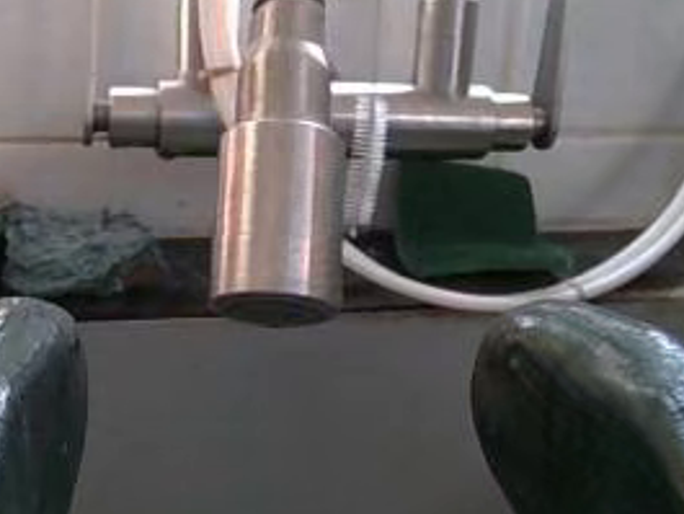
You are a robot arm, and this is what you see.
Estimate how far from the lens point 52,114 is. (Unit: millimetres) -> 425 millimetres from the camera.
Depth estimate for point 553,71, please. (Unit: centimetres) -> Somewhere near 43.3 centimetres.
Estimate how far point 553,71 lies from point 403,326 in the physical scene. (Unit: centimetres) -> ~12.2 centimetres
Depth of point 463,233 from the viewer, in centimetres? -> It's roughly 44.9 centimetres from the lens.
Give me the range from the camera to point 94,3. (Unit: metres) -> 0.415 metres.
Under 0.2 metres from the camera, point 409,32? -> no
